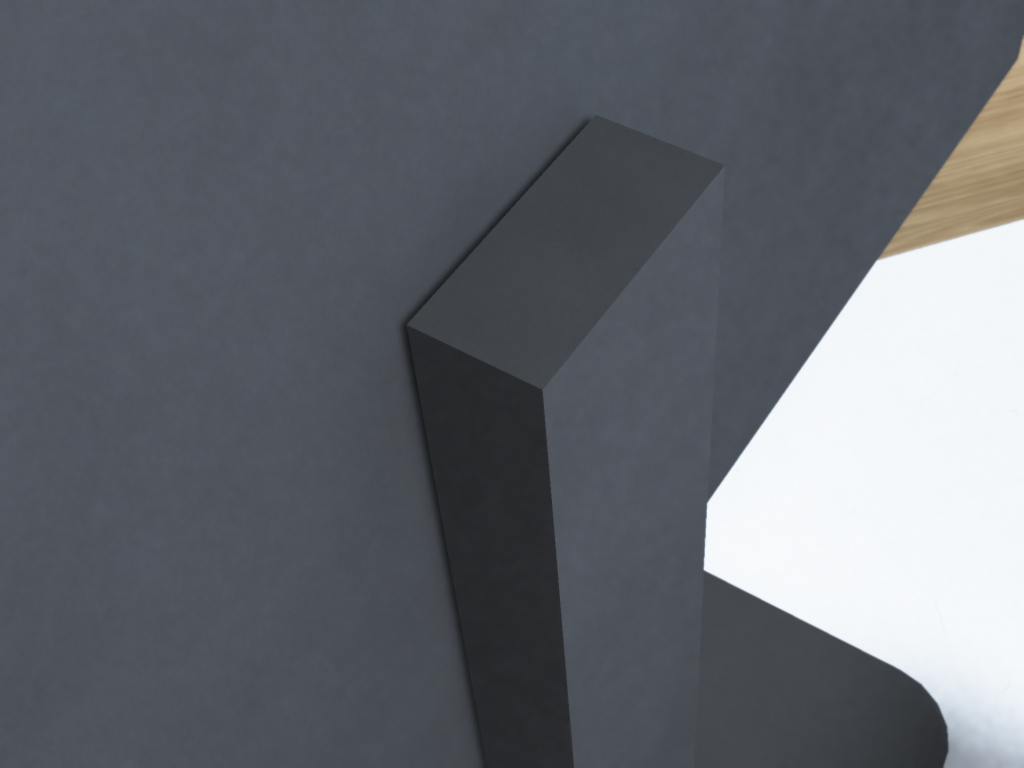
Of point column 868, row 153 and point column 458, row 500, which one is farther from the camera? Answer in a sentence.
Between point column 868, row 153 and point column 458, row 500, the one that lies farther from the camera is point column 868, row 153.
how far apart point column 458, row 500 and point column 868, row 153
Answer in a sentence.
Point column 868, row 153 lies at a distance from point column 458, row 500 of about 20.7 cm.
Tell me how far it is between point column 866, row 283 and point column 391, row 238. Answer in a sentence.
The segment joining point column 866, row 283 and point column 391, row 238 has a length of 41.4 cm.
Length of the straight line joining point column 864, row 295 and point column 279, row 268? Answer in a sentence.
The 3D distance between point column 864, row 295 and point column 279, row 268 comes to 43.5 cm.
Need depth of point column 391, row 238 from the camera. Answer in a sentence.
The distance from the camera to point column 391, row 238 comes out to 23.1 cm.
From this vantage point, how far off is point column 866, row 283? Answer in a sentence.
Judging by eye, point column 866, row 283 is 61.4 cm from the camera.
Is point column 864, row 295 at a shallower depth than point column 279, row 268?
no
Is point column 376, row 546 in excess of 10 cm from the lens?
yes
